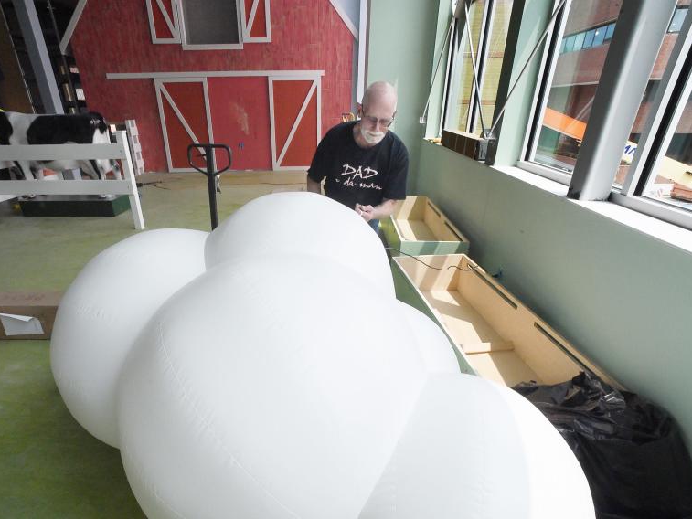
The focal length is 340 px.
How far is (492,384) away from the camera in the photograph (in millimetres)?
899

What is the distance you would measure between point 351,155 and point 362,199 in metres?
0.31

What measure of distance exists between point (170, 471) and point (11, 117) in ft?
17.3

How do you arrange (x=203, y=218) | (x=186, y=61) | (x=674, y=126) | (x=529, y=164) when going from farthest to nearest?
(x=186, y=61), (x=203, y=218), (x=529, y=164), (x=674, y=126)

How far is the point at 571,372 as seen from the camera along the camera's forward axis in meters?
1.60

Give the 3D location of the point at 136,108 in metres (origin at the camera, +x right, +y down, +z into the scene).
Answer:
(-4.30, -3.10, 6.76)

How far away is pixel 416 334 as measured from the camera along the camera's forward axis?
1058 millimetres

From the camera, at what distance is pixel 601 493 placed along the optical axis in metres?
1.19

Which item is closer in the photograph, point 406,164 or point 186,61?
point 406,164

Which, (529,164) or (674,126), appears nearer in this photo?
(674,126)

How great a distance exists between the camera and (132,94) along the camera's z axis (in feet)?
21.9

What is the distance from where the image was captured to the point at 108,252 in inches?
44.5

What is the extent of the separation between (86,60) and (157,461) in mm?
8590

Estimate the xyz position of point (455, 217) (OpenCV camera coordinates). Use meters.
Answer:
(1.02, -0.40, 3.25)

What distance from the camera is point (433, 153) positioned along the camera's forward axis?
12.6ft

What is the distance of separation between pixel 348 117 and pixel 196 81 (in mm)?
3374

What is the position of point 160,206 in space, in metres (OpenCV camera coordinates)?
(-2.72, -0.77, 4.83)

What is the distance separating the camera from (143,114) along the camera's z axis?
681cm

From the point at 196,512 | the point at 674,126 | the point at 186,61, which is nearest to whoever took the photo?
the point at 196,512

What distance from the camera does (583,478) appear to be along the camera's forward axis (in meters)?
0.80

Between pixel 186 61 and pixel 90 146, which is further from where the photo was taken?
pixel 186 61

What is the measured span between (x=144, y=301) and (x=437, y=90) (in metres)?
4.36

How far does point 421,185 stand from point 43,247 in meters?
4.24
